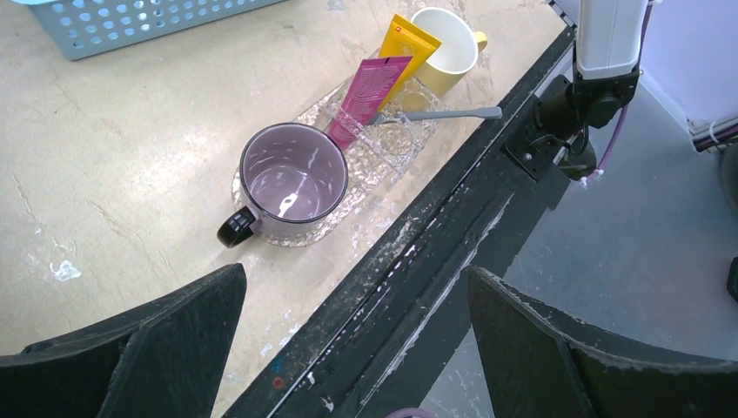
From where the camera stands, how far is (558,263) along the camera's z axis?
49.1 cm

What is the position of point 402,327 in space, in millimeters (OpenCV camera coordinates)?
(30, 124, 398)

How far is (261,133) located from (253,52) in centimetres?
17.2

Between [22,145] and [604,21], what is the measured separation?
0.546 metres

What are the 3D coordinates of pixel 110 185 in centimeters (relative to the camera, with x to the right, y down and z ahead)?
(-24.1, -2.4, 34.1)

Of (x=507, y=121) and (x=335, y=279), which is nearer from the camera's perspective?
(x=335, y=279)

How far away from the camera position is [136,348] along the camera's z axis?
0.079 m

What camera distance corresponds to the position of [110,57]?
1.212 ft

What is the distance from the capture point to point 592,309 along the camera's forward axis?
0.490m

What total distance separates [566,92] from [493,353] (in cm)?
47.7

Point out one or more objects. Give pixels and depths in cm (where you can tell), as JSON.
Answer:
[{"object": "yellow-orange tube", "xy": [405, 45], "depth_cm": 32.8}, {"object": "clear crinkled tray", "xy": [403, 140]}, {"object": "purple mug", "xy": [291, 178], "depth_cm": 38.8}, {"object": "yellow mug", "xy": [447, 48]}, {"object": "grey toothbrush", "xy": [447, 114], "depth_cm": 37.4}, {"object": "pink tube", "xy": [369, 90], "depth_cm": 32.0}]

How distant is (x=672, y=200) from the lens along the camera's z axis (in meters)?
0.611

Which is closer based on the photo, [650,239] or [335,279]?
[335,279]

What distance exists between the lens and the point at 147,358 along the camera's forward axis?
0.083m

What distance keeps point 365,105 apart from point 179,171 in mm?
193

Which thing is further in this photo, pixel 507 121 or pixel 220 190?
pixel 507 121

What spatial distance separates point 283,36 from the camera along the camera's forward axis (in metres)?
0.447

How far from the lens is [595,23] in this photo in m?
0.363
